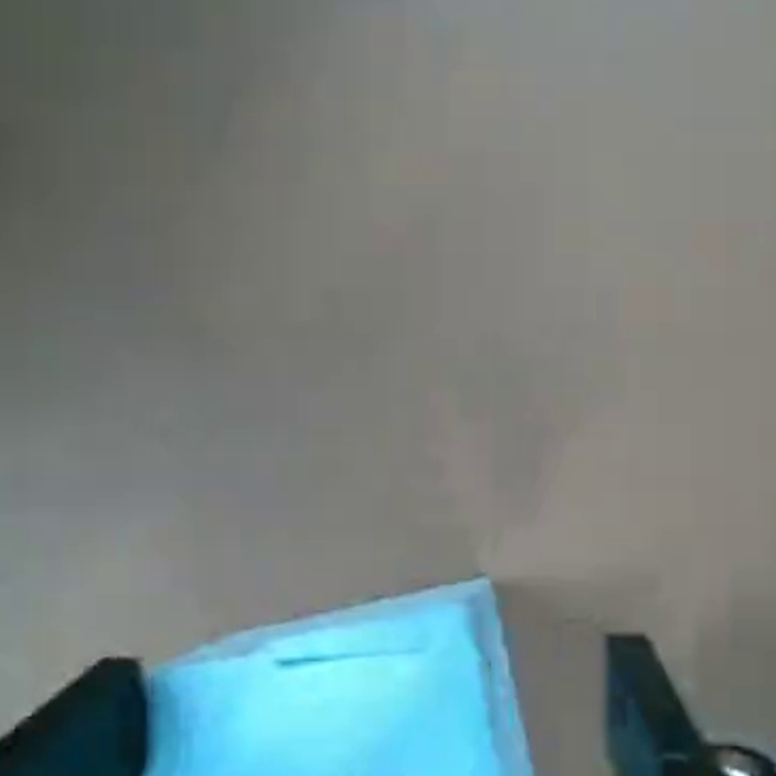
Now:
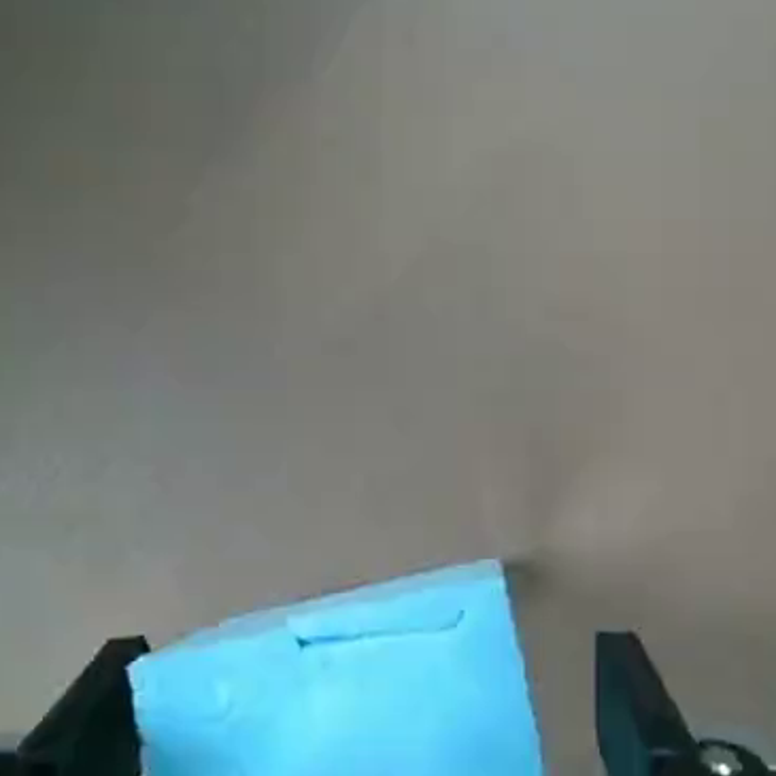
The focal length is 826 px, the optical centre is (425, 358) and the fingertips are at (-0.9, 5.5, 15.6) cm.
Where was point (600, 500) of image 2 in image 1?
[582, 515]
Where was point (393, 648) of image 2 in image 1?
[369, 669]
